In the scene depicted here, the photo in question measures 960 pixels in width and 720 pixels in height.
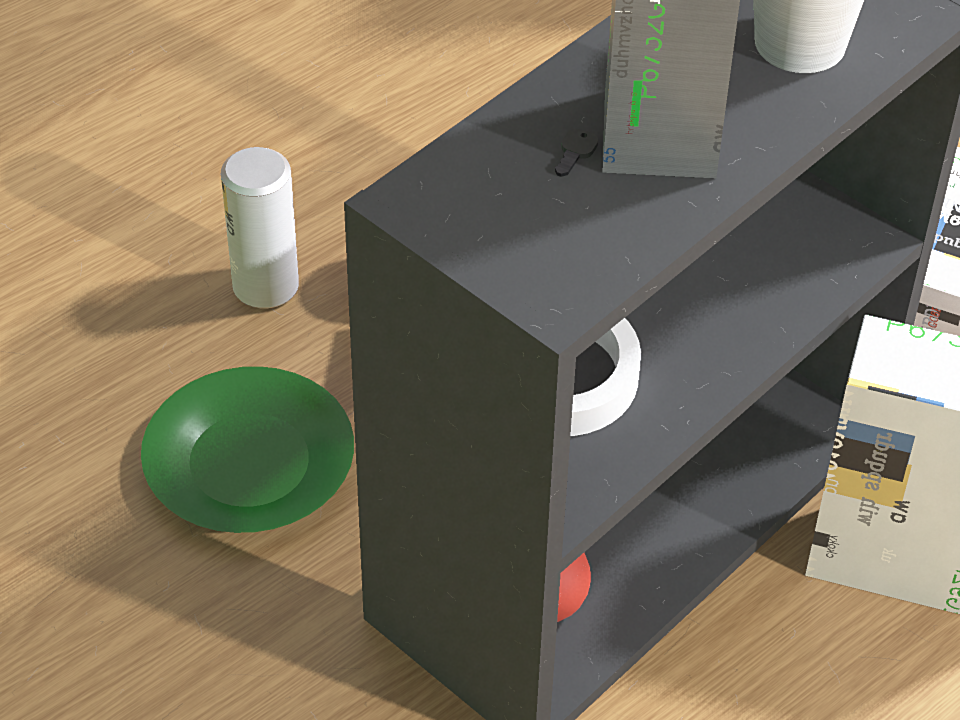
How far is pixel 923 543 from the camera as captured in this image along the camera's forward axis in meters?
1.516

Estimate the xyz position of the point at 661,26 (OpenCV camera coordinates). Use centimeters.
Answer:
(9.7, -17.9, 117.1)

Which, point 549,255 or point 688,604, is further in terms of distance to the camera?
point 688,604

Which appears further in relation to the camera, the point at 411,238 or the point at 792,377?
the point at 792,377

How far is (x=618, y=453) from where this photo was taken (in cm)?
137.9

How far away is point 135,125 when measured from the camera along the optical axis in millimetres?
1884

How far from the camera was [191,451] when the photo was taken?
5.398ft

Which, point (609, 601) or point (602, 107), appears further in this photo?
point (609, 601)

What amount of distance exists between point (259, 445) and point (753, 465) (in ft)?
1.218

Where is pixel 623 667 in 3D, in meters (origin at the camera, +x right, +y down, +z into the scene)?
(0.100, 0.213, 1.518)

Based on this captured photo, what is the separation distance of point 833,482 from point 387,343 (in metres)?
0.371

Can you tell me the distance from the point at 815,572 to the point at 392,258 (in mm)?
496

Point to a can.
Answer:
(260,227)

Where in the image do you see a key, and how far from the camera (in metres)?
(575, 149), 1.264 metres

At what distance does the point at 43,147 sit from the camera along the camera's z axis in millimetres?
1864

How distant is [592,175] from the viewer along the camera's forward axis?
1.255 meters

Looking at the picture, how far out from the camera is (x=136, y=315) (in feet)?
5.708

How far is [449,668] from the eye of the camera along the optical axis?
58.88 inches

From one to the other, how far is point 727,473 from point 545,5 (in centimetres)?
56.5
